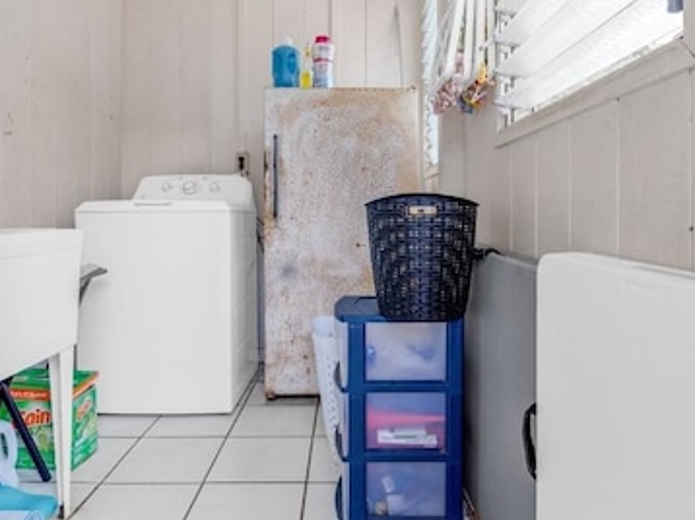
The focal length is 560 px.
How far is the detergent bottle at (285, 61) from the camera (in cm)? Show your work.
Opposite edges: (285, 40), (285, 88)
Actual span ≈ 24.8 cm
Span in the image = 88 − 40 = 48 px
Depth = focal length × actual span ÷ span in the image = 560 × 24.8 ÷ 48 = 289.3 cm
